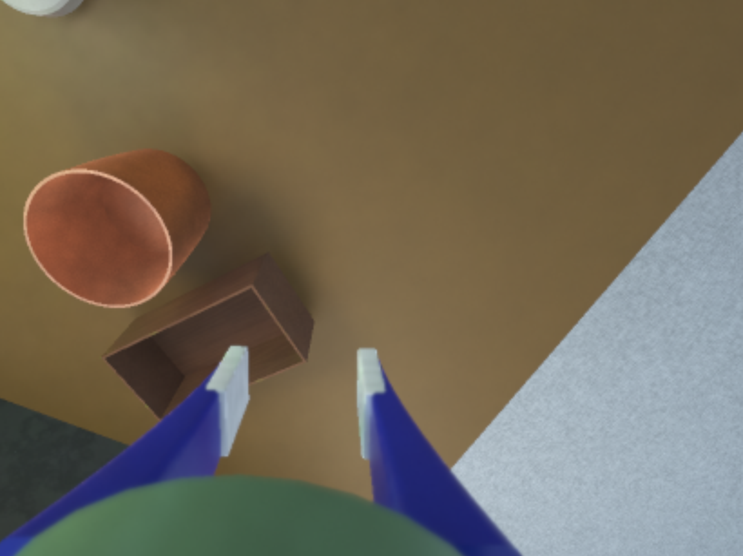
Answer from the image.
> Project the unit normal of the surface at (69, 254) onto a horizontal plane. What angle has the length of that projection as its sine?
89 deg
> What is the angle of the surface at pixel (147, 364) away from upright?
0 deg
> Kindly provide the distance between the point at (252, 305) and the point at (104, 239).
16.8 centimetres
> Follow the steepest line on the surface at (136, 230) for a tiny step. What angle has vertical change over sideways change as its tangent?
1 deg
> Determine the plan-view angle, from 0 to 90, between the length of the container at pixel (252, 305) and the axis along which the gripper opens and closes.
30 deg
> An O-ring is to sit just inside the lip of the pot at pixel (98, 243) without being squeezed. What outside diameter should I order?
11.7 centimetres
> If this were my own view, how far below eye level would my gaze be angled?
61 deg
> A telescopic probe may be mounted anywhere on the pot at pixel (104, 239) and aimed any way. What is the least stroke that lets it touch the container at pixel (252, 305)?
4.1 centimetres
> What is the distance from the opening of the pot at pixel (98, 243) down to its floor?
9.8 centimetres
